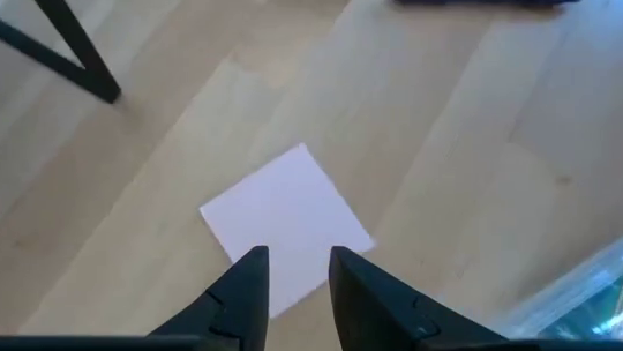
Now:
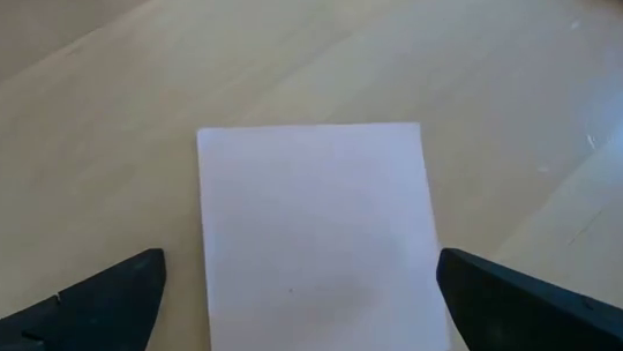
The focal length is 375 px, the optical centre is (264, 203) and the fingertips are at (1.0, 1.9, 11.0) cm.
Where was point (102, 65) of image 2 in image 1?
[166, 165]
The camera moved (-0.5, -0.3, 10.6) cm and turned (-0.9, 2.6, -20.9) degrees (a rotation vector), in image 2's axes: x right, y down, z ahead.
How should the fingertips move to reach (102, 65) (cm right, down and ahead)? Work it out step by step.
Match in image 1: (166, 165)
Lens distortion: small
Corrected for the turn = (166, 165) rotated by (0.9, -2.6, 20.9) degrees = (169, 123)
Shift in x = 169 - 102 = 67 px
Pixels from centre = 169 - 264 = -95 px
Depth = (focal length * move right - pixels from centre * move ahead) / shift = (375 * (-0.5) - (-95) * 10.6) / 67 = (-187.5 - (-1007)) / 67 = 819.5 / 67 = 12.2 cm
Right of the camera = (x - centre x) * depth / focal length = (102 - 264) * 12.2 / 375 = -5.3 cm
Down from the camera = (y - centre y) * depth / focal length = (65 - 203) * 12.2 / 375 = -4.5 cm
From the fingertips = (right, down, depth) - fingertips = (-5.3, -4.5, 12.2) - (1.0, 1.9, 11.0) = (-6.3, -6.4, 1.2) cm
Between the fingers? no
